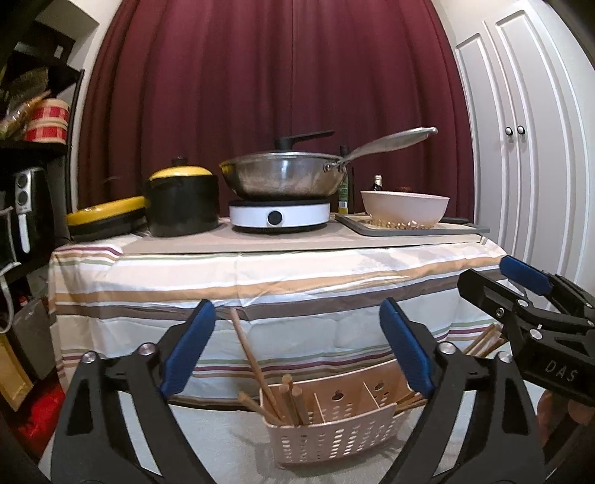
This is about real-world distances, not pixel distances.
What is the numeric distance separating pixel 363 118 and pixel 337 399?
0.930 m

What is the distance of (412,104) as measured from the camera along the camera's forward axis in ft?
2.579

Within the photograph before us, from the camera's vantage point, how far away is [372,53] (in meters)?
0.717

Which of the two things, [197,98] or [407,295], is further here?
[197,98]

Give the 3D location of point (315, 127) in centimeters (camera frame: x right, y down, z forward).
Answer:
(6.9, -43.8, 80.8)

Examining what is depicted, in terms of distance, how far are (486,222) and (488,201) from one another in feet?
0.319

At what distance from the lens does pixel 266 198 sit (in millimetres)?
473

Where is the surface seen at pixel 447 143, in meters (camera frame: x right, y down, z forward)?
(0.590, -0.386, 0.708)

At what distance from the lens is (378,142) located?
370 millimetres

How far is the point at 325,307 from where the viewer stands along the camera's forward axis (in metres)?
0.372

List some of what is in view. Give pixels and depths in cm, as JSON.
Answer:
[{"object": "white bowl", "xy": [405, 207], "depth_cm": 44.2}, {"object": "steel wok", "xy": [282, 178], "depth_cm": 43.8}, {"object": "white induction cooker", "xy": [279, 218], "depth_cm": 45.1}, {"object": "striped cloth", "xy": [260, 290], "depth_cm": 36.4}, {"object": "beige perforated utensil caddy", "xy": [327, 432], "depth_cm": 17.1}, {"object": "yellow lid", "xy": [180, 171], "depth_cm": 48.3}]

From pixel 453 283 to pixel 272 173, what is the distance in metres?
0.431

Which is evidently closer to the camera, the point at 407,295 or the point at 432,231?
the point at 407,295

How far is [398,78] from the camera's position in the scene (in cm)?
74.7

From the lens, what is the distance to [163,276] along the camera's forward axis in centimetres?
36.7

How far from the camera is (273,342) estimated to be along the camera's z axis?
1.245 feet

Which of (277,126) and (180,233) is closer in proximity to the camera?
(180,233)

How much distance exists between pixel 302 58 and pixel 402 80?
0.445 meters
